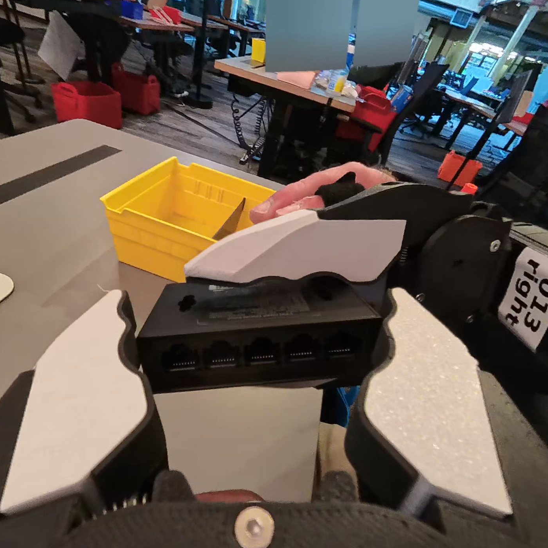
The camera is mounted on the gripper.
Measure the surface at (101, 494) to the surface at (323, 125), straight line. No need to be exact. I'd say 245 cm.
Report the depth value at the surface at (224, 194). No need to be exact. It's 59 cm away.
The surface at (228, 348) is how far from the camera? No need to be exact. 10 cm, roughly.
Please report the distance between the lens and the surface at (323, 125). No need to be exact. Approximately 226 cm.
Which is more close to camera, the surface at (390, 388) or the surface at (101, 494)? The surface at (101, 494) is the nearer one.
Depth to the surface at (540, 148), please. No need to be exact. Looks like 217 cm.
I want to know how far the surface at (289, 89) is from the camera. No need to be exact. Its depth is about 171 cm.
